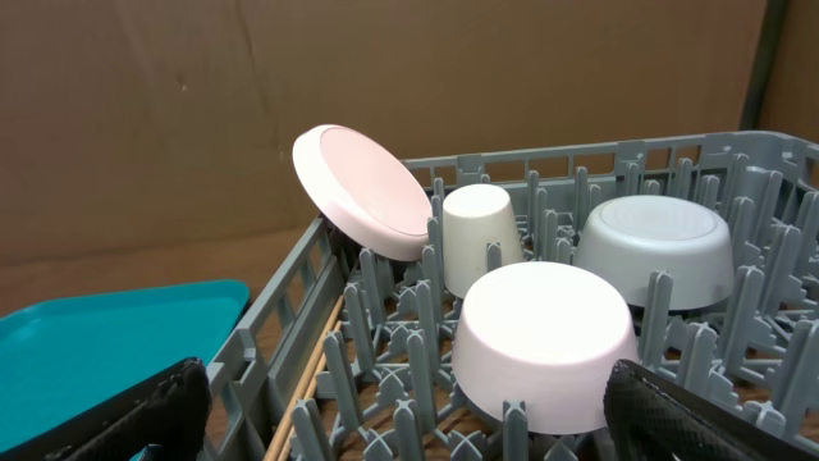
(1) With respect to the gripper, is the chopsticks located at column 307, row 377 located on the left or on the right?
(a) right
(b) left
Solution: b
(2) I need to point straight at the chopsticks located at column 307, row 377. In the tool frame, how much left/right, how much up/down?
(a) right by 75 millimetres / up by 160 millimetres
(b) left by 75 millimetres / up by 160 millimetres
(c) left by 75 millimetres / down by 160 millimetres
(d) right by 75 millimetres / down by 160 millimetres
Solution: c
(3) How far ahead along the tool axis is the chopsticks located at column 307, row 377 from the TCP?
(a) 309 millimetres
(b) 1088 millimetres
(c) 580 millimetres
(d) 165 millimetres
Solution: d
